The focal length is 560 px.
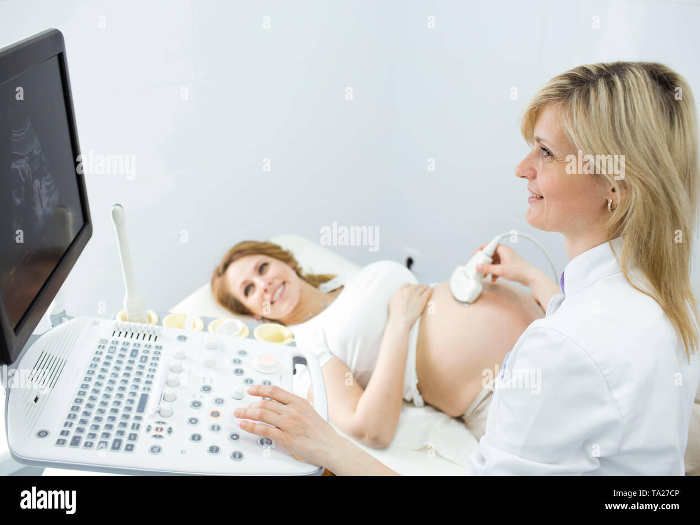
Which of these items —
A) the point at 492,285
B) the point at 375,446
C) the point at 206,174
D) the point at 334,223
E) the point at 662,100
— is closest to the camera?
the point at 662,100

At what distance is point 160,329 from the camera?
3.26ft

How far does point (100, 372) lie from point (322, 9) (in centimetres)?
171

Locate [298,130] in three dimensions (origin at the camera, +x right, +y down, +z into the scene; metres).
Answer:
(-0.21, -0.53, 2.25)

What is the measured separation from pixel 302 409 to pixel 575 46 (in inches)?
57.7

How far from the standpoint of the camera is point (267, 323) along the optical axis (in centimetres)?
126

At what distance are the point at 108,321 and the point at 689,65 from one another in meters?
1.58

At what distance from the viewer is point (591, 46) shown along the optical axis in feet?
5.58

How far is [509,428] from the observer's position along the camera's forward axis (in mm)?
911

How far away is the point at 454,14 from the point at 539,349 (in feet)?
5.27

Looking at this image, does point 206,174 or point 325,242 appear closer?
point 206,174

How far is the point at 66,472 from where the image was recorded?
3.24 ft

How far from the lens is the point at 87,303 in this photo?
1.81 m

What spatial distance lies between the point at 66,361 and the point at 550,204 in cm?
86

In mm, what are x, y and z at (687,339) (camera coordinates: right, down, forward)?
(537, 123, 886)

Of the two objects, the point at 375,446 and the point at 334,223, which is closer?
the point at 375,446

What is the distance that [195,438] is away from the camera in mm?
805

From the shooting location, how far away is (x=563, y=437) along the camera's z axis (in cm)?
84

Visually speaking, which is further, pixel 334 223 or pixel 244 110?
pixel 334 223

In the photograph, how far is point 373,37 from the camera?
2303 millimetres

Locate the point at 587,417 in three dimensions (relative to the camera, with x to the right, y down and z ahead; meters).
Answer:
(0.35, 0.23, 0.83)

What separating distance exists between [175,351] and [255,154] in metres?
1.32

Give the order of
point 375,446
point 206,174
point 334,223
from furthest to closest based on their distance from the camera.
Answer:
1. point 334,223
2. point 206,174
3. point 375,446
